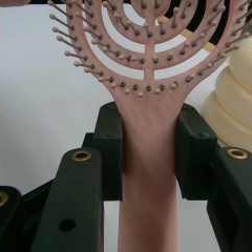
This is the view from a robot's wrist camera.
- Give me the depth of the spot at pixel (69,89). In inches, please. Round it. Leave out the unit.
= 11
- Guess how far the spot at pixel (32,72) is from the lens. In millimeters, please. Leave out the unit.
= 278
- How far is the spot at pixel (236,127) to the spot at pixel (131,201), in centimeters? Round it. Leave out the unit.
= 18
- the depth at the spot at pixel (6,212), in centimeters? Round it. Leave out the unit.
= 6
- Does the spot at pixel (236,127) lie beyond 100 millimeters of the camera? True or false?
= True
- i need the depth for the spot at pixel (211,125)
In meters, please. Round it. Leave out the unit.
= 0.25
